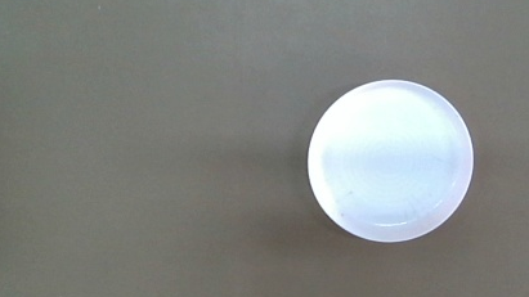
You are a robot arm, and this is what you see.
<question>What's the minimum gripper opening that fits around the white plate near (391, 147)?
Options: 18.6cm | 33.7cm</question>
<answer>18.6cm</answer>
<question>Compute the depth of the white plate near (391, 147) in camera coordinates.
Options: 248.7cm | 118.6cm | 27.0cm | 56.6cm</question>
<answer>56.6cm</answer>
